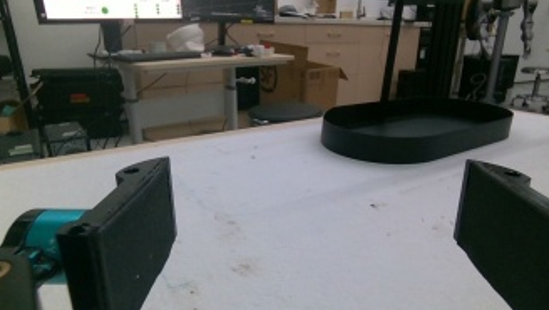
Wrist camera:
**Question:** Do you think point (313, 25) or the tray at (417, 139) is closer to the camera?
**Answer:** The tray at (417, 139)

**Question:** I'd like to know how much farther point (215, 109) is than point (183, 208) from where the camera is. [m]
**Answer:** About 1.626 m

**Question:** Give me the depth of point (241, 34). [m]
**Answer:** About 2.222 m

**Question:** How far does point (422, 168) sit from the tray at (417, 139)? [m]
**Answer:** About 0.037 m

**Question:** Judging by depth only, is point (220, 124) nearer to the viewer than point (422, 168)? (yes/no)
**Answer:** No

